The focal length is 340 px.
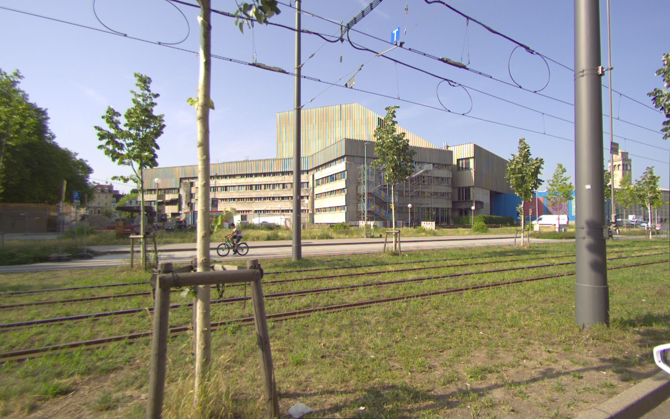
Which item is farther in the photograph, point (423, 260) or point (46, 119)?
point (46, 119)

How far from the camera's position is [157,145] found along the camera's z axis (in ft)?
37.5

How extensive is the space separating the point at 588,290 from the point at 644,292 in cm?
372

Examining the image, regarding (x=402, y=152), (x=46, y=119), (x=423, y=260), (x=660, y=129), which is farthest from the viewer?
(x=46, y=119)

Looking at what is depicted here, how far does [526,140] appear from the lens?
20.8 meters

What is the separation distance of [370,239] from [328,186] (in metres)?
41.0

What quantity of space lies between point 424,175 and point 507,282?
5788 cm

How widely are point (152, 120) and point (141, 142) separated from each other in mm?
1217

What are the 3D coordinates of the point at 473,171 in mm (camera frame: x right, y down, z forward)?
(28745, -8249, 72678)

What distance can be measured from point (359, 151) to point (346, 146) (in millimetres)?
2625

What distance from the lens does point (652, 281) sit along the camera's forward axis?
7767 mm

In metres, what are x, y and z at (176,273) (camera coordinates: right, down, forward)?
(-4.33, 1.59, 9.24)

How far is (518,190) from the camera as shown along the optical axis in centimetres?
2109

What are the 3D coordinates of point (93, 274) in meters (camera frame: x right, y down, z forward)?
(-6.67, 1.63, 9.40)

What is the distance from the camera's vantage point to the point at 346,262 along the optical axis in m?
11.9

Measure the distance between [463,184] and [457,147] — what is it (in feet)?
25.8

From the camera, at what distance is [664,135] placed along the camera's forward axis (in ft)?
26.0

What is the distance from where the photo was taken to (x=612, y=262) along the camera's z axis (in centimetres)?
1226

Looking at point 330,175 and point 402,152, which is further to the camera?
point 330,175

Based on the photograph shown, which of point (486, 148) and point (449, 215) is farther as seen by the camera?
point (486, 148)

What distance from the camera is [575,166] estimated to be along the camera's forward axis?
188 inches

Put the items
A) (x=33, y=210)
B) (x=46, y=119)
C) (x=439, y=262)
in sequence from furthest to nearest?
(x=46, y=119)
(x=33, y=210)
(x=439, y=262)

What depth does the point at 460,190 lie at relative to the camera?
79.5 metres
